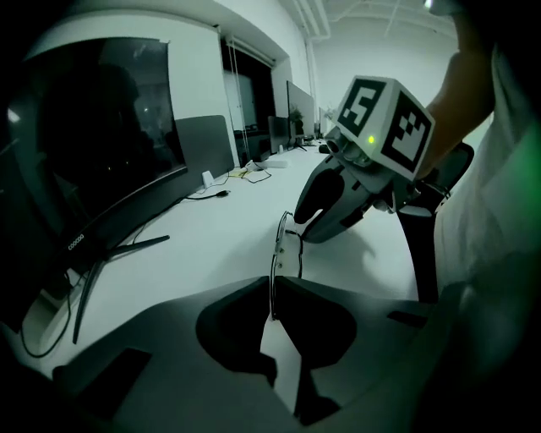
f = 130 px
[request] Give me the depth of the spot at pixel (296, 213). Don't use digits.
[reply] Two hundred one millimetres.
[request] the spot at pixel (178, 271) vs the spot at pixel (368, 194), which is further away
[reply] The spot at pixel (178, 271).
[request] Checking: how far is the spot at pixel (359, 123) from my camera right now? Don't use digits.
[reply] Eighty-two millimetres.
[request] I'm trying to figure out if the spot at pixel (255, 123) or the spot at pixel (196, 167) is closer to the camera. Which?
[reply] The spot at pixel (196, 167).
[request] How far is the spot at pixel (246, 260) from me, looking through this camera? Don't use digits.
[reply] One hundred ninety-two millimetres.
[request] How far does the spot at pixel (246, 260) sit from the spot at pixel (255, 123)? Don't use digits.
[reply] One thousand five hundred sixty-three millimetres.
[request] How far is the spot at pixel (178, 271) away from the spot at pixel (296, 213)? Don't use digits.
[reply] Two hundred twenty-one millimetres.
